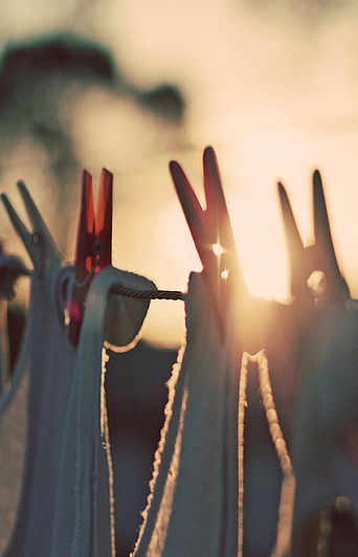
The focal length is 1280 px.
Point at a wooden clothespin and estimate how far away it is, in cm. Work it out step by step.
Position in the image: (211, 235)
Opposite edges: (205, 149), (222, 331)
Size in pixels = sqrt((222 - 205)^2 + (331 - 149)^2) = 183 px
Real size ≈ 7.0 cm
Depth = focal length * real size / size in pixels = 1280 * 7.0 / 183 = 49.0 cm
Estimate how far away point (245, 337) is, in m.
0.474
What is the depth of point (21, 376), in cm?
62.9
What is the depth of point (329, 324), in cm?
45.0
